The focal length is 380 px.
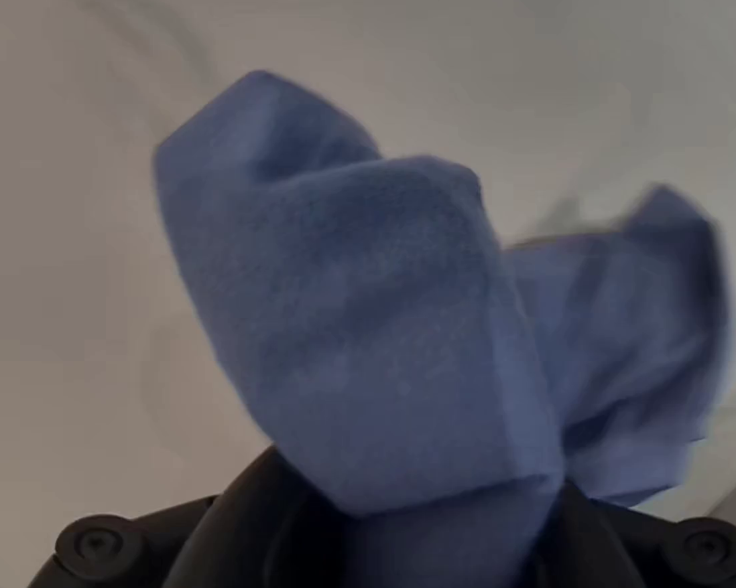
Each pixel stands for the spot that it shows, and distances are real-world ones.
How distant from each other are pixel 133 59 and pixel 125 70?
0.011 metres

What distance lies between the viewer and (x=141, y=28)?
0.217 meters

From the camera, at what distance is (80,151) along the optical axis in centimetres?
20.2

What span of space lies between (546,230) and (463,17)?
0.547ft

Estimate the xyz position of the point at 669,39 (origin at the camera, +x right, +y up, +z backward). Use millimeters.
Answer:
(275, 225, -216)

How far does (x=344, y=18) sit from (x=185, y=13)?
13.0 cm

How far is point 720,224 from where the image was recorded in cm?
19.5

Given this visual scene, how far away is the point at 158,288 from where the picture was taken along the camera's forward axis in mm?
204

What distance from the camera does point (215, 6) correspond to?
21.9 centimetres

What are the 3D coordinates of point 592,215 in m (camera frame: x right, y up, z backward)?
(0.133, 0.043, -0.196)

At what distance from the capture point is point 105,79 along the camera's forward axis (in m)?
0.210

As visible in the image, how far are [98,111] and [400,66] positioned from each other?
21.4 cm

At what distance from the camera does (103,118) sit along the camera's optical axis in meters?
0.205

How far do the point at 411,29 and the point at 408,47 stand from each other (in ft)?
0.060

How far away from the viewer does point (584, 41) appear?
0.702 feet

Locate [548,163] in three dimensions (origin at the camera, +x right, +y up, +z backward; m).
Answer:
(0.108, 0.076, -0.200)

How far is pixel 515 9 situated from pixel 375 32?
115mm

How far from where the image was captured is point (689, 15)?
0.729ft
